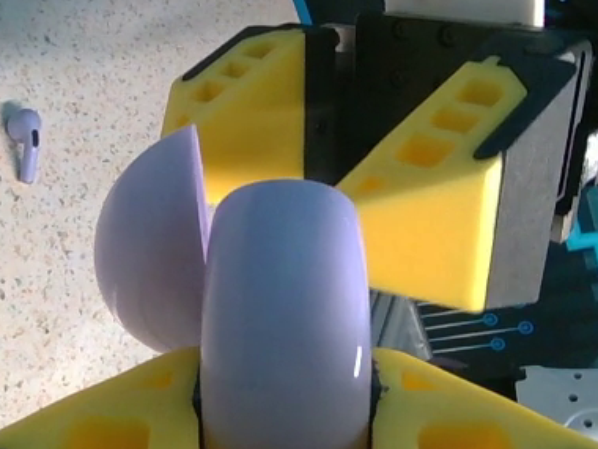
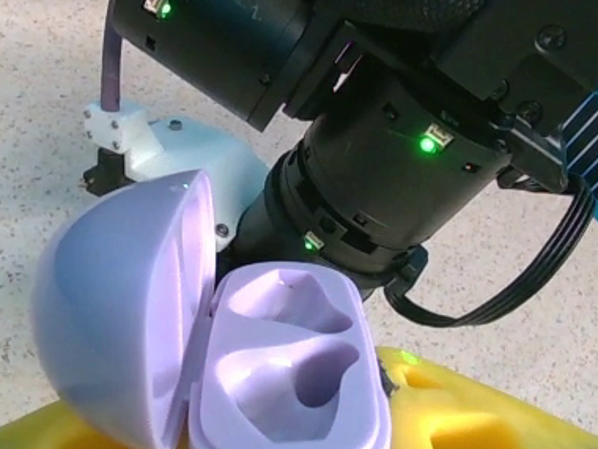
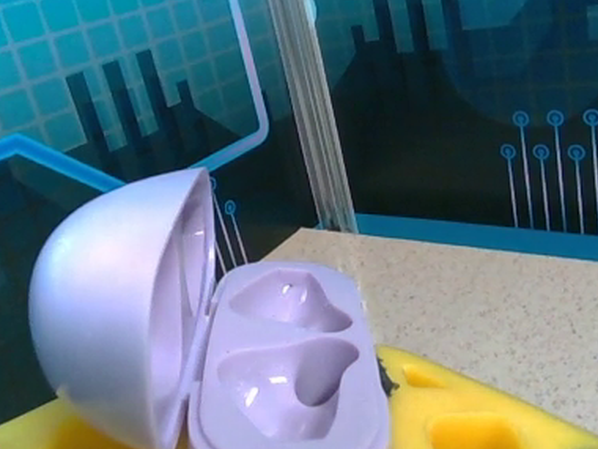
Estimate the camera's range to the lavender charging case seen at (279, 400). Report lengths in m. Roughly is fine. 0.07m
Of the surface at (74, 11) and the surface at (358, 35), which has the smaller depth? the surface at (74, 11)
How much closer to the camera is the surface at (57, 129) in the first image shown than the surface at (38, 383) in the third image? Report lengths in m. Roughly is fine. 0.28m
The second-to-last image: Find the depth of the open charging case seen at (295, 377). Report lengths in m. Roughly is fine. 0.07m
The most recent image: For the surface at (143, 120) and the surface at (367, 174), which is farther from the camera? the surface at (367, 174)
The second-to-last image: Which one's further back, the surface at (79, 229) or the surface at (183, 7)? the surface at (183, 7)
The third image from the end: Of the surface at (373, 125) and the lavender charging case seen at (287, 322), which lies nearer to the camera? the lavender charging case seen at (287, 322)
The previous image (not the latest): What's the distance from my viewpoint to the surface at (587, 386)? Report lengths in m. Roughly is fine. 0.45m
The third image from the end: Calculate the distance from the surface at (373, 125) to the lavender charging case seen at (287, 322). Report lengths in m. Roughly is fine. 0.14m
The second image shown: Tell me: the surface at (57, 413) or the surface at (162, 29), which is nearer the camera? the surface at (57, 413)
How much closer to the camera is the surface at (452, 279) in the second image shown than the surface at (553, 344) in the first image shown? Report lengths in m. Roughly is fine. 0.31m
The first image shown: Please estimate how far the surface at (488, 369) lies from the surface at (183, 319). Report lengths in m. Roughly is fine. 0.42m
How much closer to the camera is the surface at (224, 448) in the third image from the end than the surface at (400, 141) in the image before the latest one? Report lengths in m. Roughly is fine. 0.10m
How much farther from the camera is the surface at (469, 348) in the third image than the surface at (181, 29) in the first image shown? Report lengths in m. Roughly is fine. 0.13m
